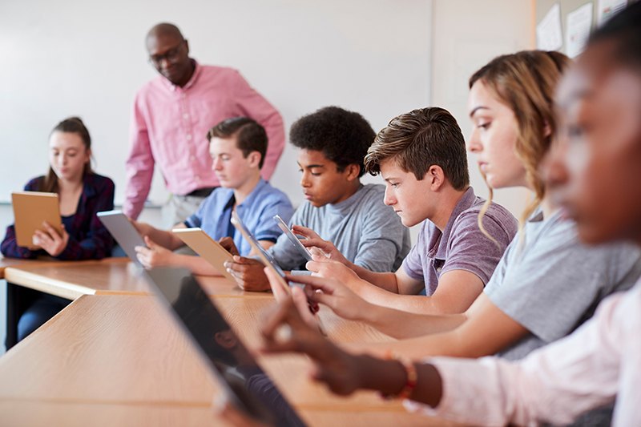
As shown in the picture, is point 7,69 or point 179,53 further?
point 7,69

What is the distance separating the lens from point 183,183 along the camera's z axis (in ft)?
11.8

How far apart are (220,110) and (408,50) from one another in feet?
3.73

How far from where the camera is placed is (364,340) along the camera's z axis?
1353 millimetres

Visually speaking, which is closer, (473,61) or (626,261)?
(626,261)

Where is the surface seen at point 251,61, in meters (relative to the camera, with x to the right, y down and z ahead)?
(-0.39, -0.86, 3.99)

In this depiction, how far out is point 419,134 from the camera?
178 centimetres

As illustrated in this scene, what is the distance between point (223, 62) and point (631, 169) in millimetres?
3585

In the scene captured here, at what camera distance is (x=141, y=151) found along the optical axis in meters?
3.78

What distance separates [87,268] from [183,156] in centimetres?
115

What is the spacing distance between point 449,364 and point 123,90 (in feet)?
11.8

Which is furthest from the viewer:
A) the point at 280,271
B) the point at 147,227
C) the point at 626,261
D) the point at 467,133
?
the point at 467,133

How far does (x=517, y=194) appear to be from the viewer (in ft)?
13.0

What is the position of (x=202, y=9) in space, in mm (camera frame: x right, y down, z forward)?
(-669, -1156, 3994)

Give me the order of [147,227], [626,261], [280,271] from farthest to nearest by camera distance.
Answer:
[147,227] > [280,271] > [626,261]

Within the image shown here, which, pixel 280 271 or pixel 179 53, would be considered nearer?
pixel 280 271

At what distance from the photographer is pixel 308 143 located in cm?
238

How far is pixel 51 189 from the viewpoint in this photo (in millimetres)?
3180

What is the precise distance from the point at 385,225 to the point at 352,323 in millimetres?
733

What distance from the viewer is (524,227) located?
1130mm

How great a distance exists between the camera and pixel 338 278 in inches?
62.8

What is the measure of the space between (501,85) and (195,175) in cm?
262

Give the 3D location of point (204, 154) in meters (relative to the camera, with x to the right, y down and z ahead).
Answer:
(-0.59, -0.30, 3.58)
